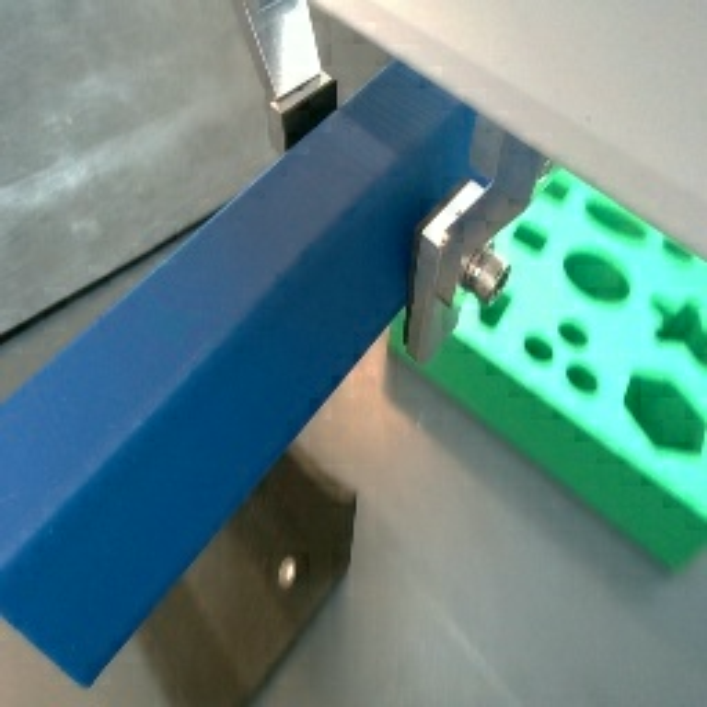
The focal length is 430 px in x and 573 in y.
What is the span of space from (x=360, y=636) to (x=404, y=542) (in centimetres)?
5.3

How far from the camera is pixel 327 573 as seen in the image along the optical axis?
260 mm

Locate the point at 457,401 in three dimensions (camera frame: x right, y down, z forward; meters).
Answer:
(0.087, 0.029, 0.339)

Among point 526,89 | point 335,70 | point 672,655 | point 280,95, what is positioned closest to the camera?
point 526,89

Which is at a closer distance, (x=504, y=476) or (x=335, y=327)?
(x=335, y=327)

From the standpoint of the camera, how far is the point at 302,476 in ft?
0.796

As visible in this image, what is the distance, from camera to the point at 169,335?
0.102m

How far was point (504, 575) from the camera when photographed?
27.2 centimetres

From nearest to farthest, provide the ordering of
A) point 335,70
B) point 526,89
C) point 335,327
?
point 526,89
point 335,327
point 335,70

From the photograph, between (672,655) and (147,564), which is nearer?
(147,564)

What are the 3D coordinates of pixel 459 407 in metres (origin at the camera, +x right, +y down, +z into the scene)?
(0.089, 0.032, 0.336)

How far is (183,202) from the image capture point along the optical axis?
419mm

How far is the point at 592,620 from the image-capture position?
0.855ft

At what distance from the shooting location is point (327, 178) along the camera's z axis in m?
0.123

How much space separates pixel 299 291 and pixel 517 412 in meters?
0.236

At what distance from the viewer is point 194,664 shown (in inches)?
9.19

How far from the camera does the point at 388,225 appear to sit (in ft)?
0.418

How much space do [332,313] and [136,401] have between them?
0.054m

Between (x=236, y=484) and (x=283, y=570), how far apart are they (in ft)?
0.503

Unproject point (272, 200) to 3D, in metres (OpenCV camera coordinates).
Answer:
(-0.021, -0.032, 0.121)

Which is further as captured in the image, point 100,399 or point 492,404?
point 492,404

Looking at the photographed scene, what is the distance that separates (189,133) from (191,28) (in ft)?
0.283

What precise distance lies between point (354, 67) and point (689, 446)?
46.7 centimetres
